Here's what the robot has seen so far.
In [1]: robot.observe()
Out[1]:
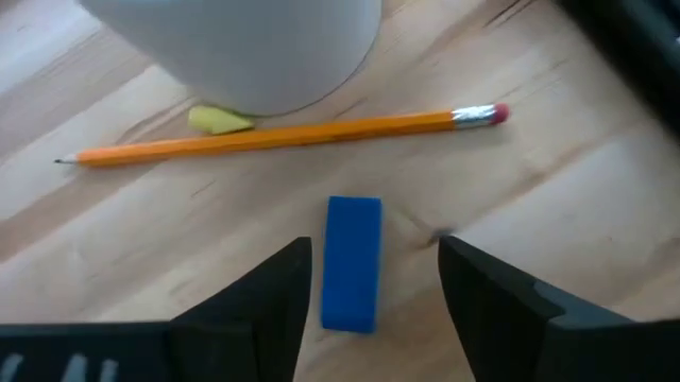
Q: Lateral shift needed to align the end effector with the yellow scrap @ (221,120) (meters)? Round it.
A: 0.06 meters to the left
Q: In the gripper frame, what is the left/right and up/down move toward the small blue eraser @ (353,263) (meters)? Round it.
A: 0.01 meters to the left, 0.01 meters down
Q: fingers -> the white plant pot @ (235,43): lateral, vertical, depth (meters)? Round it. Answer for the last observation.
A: 0.04 meters to the left, 0.06 meters up, 0.00 meters forward
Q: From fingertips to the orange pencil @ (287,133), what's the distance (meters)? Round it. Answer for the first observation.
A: 0.06 meters
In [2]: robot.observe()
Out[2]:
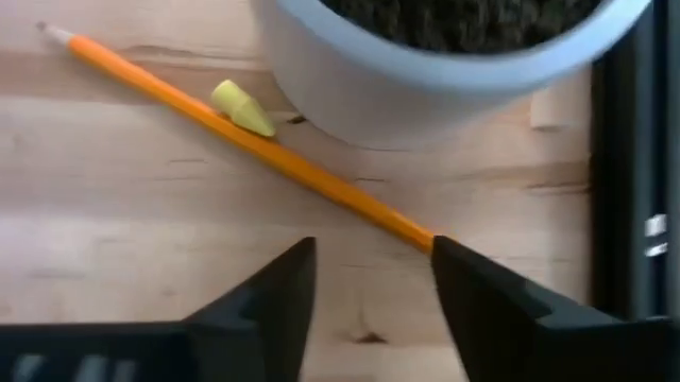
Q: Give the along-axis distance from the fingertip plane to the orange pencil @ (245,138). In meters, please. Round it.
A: 0.03 meters
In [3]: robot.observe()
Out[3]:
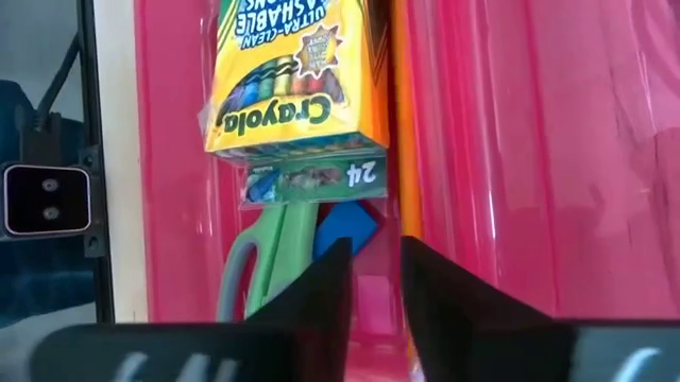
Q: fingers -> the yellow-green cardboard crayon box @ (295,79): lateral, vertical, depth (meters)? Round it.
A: 0.03 meters to the left, 0.05 meters up, 0.03 meters forward
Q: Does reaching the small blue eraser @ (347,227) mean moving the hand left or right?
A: left
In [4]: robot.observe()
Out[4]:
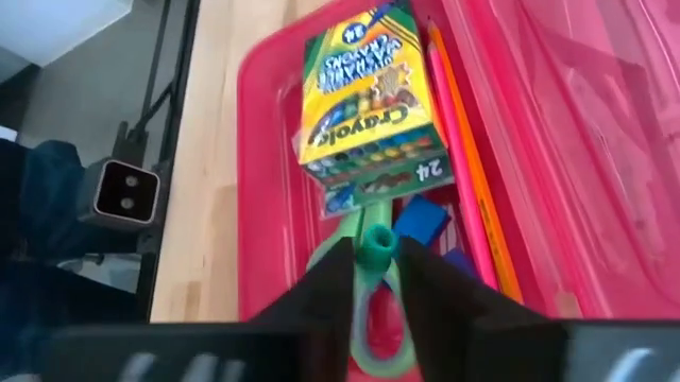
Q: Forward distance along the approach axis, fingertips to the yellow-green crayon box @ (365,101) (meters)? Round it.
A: 0.09 meters
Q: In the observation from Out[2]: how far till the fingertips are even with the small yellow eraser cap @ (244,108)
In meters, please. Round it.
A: 0.03 meters
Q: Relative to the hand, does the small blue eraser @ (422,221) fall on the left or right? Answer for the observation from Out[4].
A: right
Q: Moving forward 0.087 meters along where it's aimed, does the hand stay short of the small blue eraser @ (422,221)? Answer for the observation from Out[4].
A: no
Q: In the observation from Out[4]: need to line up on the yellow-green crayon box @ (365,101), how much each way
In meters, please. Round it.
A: 0.00 meters to the left, 0.04 meters up
